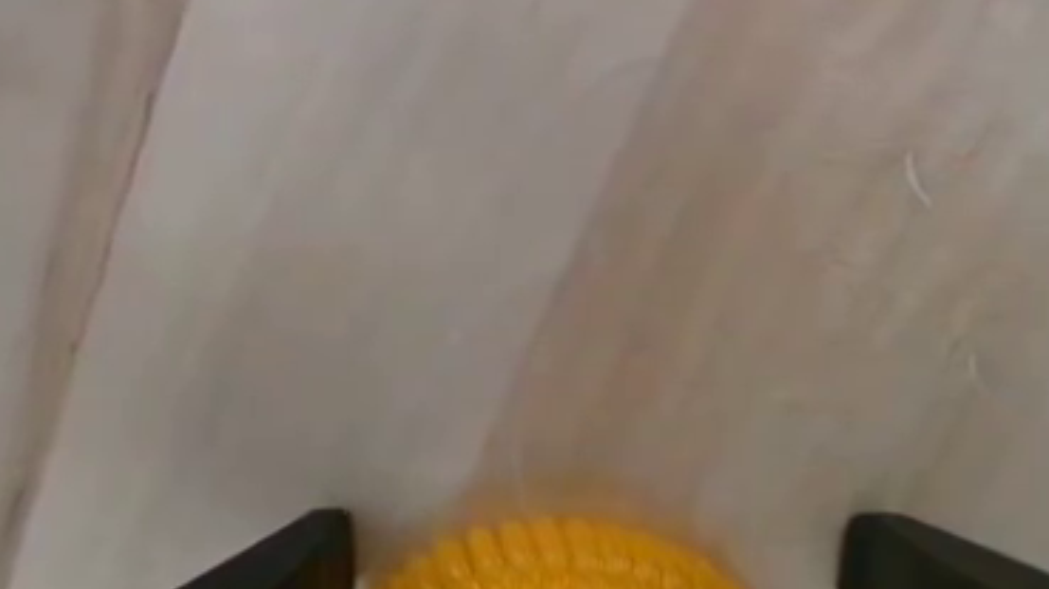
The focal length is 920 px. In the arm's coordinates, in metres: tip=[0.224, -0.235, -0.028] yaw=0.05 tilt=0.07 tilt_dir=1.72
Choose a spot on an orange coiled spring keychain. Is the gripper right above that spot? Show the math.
Orange coiled spring keychain: at (544, 561)
Where the gripper would land: (621, 556)
Error right in the image ≈ -0.010 m
Error up in the image ≈ 0.008 m
Image right, in the arm's axes = (cos(yaw), sin(yaw)) = (cos(0.05), sin(0.05)) = (0.999, 0.050)
Image up, in the arm's axes = (-sin(yaw), cos(yaw)) = (-0.050, 0.999)
Move = error right · image right + error up · image up = -0.010 · (0.999, 0.050) + 0.008 · (-0.050, 0.999) = (-0.010, 0.007) m
Target = tip + move = (0.224, -0.235) + (-0.010, 0.007) = (0.214, -0.228) m
Distance to move = √((-0.010)² + 0.007²) = 0.012 m
Lined up (within 0.02 m)? 0.012 < 0.02, so yes
